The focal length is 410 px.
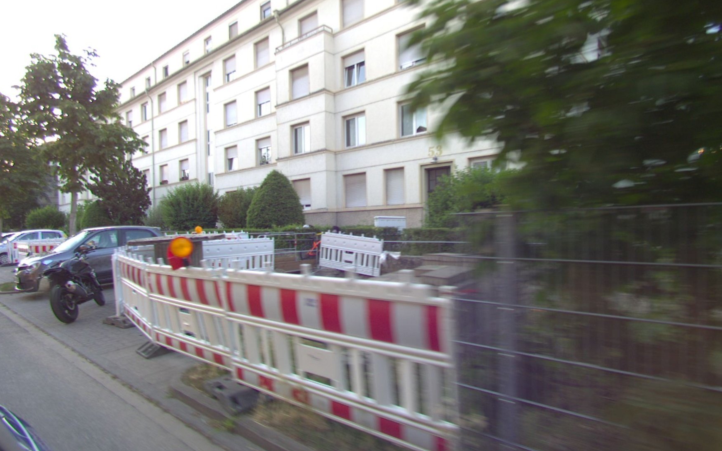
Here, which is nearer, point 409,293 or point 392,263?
point 409,293

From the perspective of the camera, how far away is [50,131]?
10854 millimetres

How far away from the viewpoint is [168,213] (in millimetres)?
21603

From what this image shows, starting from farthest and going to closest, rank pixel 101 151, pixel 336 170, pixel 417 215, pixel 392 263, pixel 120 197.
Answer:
1. pixel 120 197
2. pixel 336 170
3. pixel 417 215
4. pixel 101 151
5. pixel 392 263

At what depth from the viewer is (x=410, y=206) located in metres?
18.6

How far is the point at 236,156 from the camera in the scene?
28431 millimetres

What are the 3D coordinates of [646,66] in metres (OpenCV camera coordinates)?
(0.96, -0.52, 1.41)

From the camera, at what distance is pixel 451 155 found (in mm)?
17364

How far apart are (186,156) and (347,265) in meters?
26.1

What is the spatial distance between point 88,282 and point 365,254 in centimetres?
626

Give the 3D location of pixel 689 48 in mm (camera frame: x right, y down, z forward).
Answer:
(1110, -579, 1417)

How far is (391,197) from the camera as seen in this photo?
64.5 feet

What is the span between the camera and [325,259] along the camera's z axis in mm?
11958

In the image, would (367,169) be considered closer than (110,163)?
No

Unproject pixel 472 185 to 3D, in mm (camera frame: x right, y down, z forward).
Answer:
(3025, -1062, 11328)

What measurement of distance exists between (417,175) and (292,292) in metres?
11.2

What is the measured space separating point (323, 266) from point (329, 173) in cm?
1030

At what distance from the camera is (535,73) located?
5.48 feet

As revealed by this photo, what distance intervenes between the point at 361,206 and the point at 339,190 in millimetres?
1593

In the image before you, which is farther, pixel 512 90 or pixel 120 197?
pixel 120 197

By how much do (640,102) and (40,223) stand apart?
2367 inches

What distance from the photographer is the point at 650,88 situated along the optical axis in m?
1.52

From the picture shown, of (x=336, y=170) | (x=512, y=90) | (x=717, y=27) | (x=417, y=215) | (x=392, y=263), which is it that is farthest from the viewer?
(x=336, y=170)
